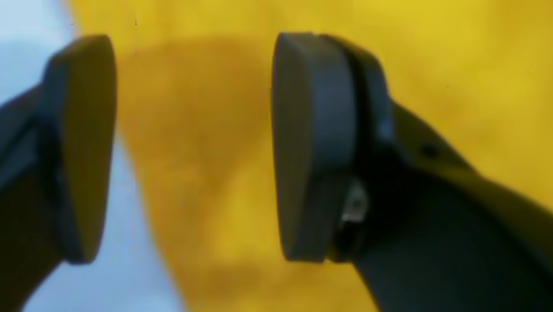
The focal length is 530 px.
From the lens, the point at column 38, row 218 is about 85 millimeters away.
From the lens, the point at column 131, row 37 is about 138 millimeters away.
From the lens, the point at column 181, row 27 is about 136 millimeters away.
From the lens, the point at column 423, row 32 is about 128 millimeters away.
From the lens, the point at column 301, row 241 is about 92 millimeters away.
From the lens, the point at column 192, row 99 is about 142 millimeters away.
